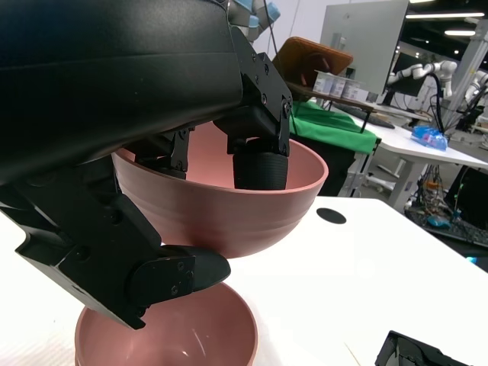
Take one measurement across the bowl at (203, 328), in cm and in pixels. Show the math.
True span ≈ 12.1 cm
Edges: (77, 324), (255, 324)
Span in pixels = 255 − 77 = 178 px
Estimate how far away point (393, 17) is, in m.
1.26
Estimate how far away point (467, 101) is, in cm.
288.1
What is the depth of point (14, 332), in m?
0.25
